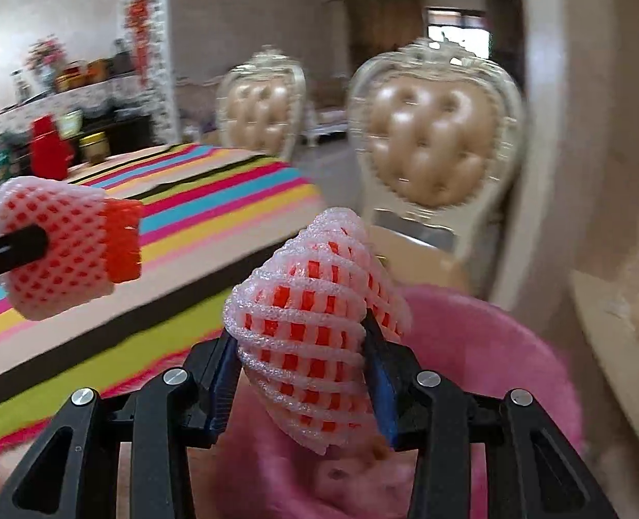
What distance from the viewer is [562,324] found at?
27.6cm

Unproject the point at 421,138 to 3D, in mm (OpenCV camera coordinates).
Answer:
(288, -332, 813)

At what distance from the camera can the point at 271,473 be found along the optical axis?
141mm

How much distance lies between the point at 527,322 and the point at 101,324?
49.9cm

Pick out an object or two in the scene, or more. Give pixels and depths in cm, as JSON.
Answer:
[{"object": "pink-lined trash bin", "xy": [505, 338], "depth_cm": 24.6}]

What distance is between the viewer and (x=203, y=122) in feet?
9.414

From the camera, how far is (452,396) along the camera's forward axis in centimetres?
7.1

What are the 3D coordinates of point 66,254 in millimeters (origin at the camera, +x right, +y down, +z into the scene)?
(-138, 0, 134)

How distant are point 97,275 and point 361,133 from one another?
92.4 cm

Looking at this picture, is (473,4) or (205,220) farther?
(473,4)

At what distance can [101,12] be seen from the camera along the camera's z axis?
1.813 m

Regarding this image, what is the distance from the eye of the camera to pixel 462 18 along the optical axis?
3.548 m

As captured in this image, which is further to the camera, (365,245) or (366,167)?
(366,167)

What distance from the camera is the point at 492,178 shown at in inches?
28.86

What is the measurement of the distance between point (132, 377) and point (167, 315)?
0.256 feet

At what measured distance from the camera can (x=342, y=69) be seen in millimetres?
5064

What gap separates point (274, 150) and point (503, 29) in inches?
174.84

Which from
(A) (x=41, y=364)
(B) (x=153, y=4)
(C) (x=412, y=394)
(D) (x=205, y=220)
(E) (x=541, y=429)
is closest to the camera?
(E) (x=541, y=429)
